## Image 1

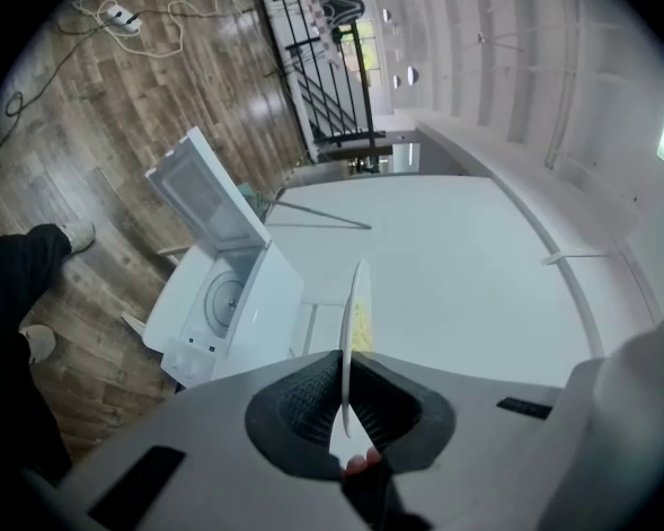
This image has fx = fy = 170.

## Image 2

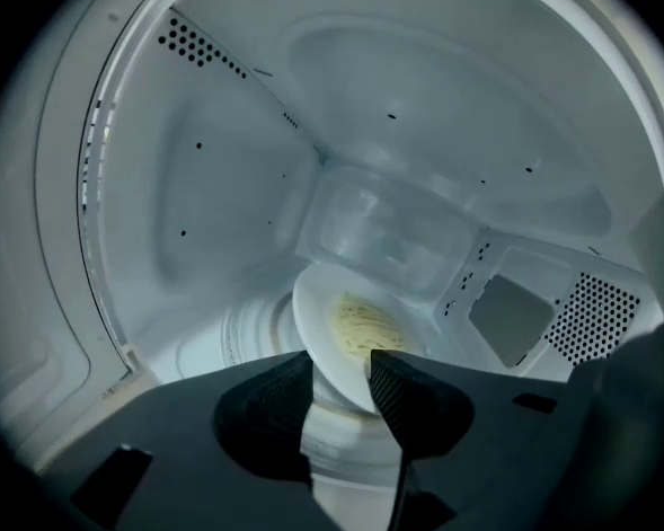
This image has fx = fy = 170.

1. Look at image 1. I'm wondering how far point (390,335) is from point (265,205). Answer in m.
1.40 metres.
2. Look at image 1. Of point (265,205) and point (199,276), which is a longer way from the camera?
Point (265,205).
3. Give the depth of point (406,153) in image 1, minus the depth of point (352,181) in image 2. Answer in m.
3.71 metres.
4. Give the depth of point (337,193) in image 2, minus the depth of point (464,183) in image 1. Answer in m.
-0.83 metres.
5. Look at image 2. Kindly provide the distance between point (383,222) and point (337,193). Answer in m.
0.09 metres.
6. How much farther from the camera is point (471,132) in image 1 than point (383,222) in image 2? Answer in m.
1.75 metres.
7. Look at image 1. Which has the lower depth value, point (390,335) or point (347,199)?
Point (390,335).
